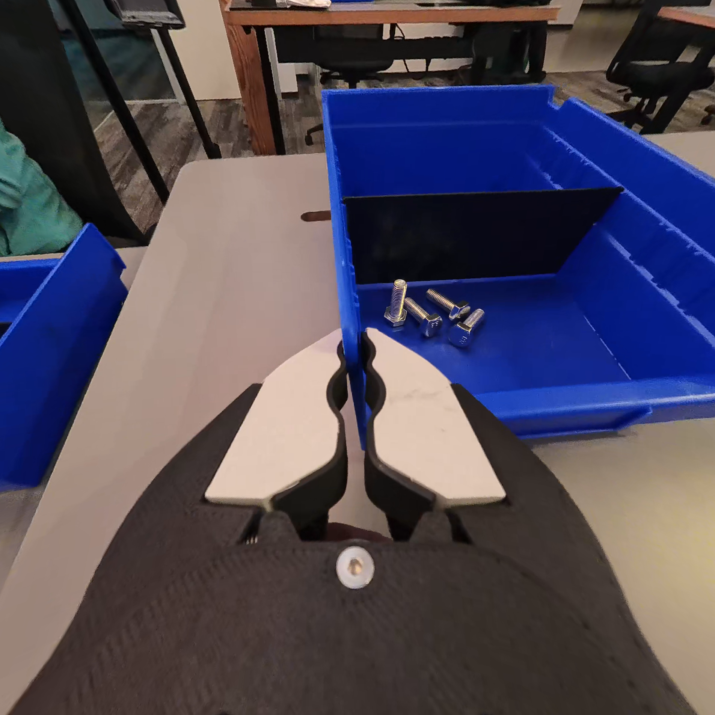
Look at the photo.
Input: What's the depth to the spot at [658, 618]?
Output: 5.4 inches
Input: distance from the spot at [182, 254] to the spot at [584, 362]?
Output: 14.1 inches
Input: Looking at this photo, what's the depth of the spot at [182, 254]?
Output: 11.6 inches
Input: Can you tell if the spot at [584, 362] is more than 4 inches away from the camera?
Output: yes
